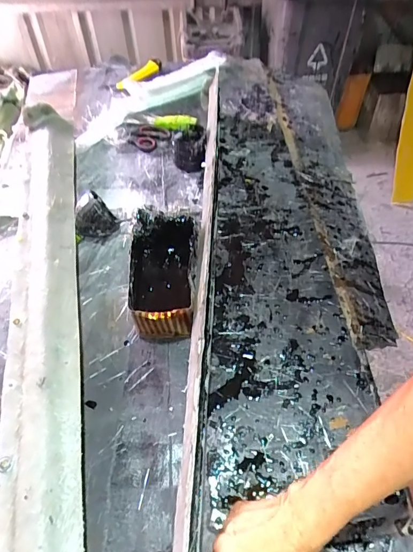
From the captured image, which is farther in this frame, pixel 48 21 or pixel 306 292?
pixel 48 21

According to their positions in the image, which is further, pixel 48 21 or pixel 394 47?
pixel 394 47

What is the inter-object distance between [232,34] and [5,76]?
114.4 centimetres

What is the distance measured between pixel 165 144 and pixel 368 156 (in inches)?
66.00

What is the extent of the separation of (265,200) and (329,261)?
0.619ft

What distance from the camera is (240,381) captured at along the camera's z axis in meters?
0.59

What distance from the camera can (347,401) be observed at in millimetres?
559

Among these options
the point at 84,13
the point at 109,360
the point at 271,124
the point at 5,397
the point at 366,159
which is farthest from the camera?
the point at 366,159

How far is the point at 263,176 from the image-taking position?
33.64 inches

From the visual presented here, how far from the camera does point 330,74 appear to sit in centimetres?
203.9

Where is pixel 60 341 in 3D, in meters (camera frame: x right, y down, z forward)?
(-0.219, 0.098, 0.593)

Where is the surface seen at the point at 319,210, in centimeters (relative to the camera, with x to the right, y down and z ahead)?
(22.6, -13.2, 79.7)

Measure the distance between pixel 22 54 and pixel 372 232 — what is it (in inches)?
77.79

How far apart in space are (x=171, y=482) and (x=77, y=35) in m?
2.16

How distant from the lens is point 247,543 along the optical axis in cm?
37.6

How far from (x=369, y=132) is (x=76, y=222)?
213.4 cm

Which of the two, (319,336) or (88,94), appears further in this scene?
(88,94)

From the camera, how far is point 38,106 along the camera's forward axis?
2.985ft

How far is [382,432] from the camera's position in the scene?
1.161ft

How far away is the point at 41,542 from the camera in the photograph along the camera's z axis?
0.44 meters

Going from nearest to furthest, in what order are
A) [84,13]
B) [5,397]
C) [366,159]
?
[5,397], [84,13], [366,159]

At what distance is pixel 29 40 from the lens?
2001 millimetres

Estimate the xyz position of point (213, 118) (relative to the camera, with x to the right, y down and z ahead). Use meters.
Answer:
(0.014, -0.321, 0.808)
